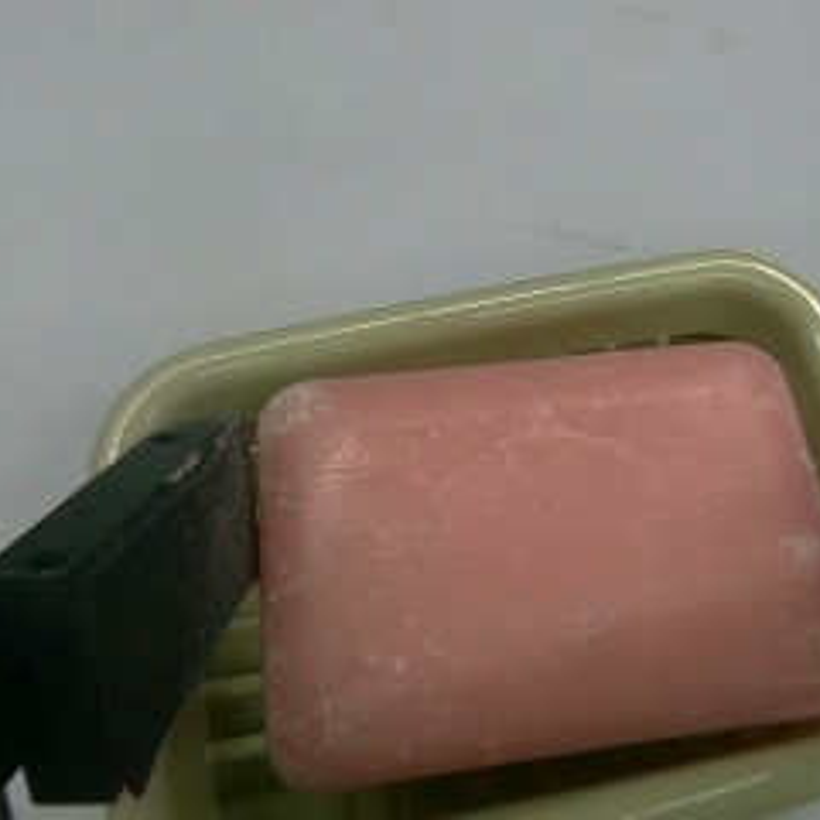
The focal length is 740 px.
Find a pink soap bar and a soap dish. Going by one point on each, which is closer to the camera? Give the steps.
Pink soap bar: pixel (555, 582), depth ~ 9.2 cm
Soap dish: pixel (702, 298), depth ~ 12.6 cm
Depths: 9.2 < 12.6
Closer to the camera: pink soap bar
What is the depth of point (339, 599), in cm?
9.0
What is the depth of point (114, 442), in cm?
10.8
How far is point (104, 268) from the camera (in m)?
0.156
